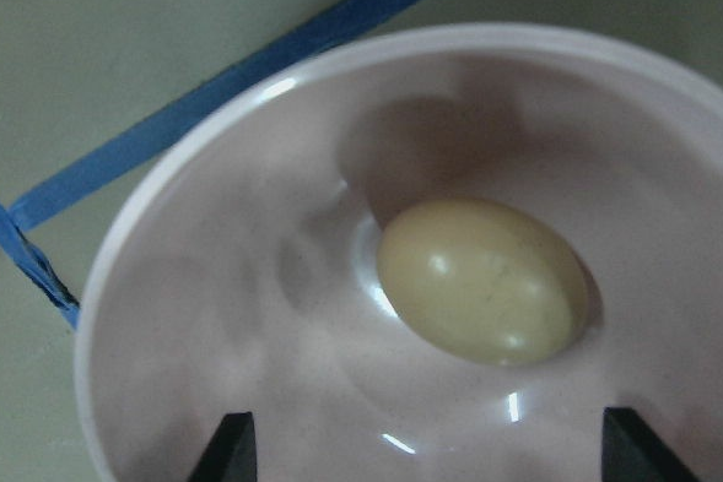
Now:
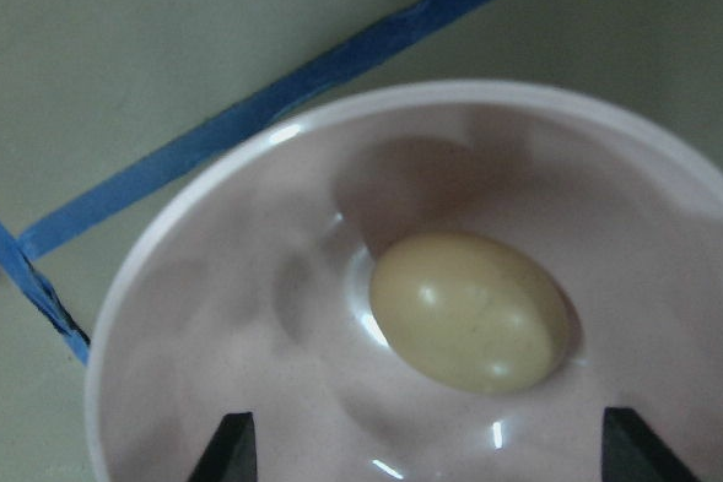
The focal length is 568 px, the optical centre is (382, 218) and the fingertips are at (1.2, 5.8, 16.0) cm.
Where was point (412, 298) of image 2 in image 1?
[422, 267]
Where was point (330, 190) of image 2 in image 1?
[333, 156]
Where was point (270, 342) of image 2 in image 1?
[274, 315]
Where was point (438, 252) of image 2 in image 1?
[450, 217]
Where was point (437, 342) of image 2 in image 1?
[450, 313]
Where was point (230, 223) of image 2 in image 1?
[230, 190]
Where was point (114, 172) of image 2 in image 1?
[108, 138]
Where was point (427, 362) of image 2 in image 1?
[438, 333]
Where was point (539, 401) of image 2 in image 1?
[557, 373]
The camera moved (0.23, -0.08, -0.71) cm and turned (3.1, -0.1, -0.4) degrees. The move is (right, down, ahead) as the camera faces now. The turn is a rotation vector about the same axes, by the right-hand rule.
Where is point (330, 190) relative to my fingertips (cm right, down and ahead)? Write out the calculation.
Match in image 1: (333, 156)
Lens distortion: small
Without the rotation = (333, 156) rotated by (-3.1, 0.1, 0.4) degrees = (335, 187)
Parallax in x = 335 - 330 = 5 px, too small to triangulate
Estimated depth: about 16.6 cm
Right of the camera = (x - centre x) * depth / focal length = (330 - 382) * 16.6 / 568 = -1.5 cm
Down from the camera = (y - centre y) * depth / focal length = (190 - 218) * 16.6 / 568 = -0.8 cm
Offset = (right, down, depth) - fingertips = (-1.5, -0.8, 16.6) - (1.2, 5.8, 16.0) = (-2.7, -6.6, 0.6) cm
If I closed now, would that point be between the fingertips? no
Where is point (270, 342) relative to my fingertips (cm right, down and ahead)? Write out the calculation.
Match in image 1: (274, 315)
Lens distortion: small
Without the rotation = (274, 315) rotated by (-3.1, 0.1, 0.4) degrees = (273, 346)
Parallax in y = 346 - 342 = 4 px, too small to triangulate
Estimated depth: about 17.5 cm
Right of the camera = (x - centre x) * depth / focal length = (270 - 382) * 17.5 / 568 = -3.5 cm
Down from the camera = (y - centre y) * depth / focal length = (342 - 218) * 17.5 / 568 = 3.8 cm
Offset = (right, down, depth) - fingertips = (-3.5, 3.8, 17.5) - (1.2, 5.8, 16.0) = (-4.7, -2.0, 1.5) cm
If I closed now, would that point be between the fingertips? no
